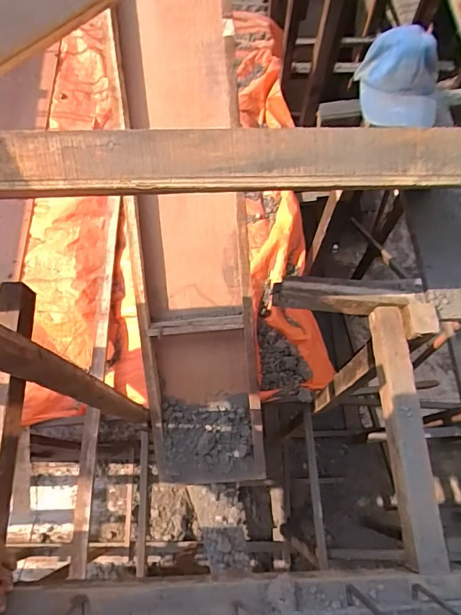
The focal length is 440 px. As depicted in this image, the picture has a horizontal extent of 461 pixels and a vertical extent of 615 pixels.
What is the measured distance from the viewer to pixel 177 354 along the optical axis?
1574 mm

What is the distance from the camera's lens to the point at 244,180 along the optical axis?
54.7 cm

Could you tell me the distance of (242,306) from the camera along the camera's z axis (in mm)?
1545

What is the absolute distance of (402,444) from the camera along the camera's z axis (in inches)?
29.97

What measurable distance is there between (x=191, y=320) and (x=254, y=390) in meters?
0.34

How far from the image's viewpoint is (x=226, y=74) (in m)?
1.36

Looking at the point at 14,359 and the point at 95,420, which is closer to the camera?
the point at 14,359

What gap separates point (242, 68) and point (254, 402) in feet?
5.63

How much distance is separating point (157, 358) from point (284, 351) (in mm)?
575

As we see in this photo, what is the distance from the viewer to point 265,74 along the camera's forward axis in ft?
7.35

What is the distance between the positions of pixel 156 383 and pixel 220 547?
0.64m

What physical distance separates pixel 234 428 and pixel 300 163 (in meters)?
1.24

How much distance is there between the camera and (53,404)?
1.82 m

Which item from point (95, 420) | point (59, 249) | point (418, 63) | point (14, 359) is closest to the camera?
point (14, 359)

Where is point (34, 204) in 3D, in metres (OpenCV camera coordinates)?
(-0.921, -0.485, 2.064)

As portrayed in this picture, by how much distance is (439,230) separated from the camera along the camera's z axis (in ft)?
2.87

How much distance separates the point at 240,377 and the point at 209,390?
5.05 inches

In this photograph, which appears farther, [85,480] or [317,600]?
[85,480]

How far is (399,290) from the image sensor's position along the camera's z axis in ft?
2.82

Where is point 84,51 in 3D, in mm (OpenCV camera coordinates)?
(-813, -1421, 2441)

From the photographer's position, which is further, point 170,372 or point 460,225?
point 170,372

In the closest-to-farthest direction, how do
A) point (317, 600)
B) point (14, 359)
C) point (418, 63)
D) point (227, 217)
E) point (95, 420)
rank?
point (317, 600) < point (14, 359) < point (418, 63) < point (227, 217) < point (95, 420)

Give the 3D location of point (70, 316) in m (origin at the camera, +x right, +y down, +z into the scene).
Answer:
(-0.703, 0.039, 1.929)
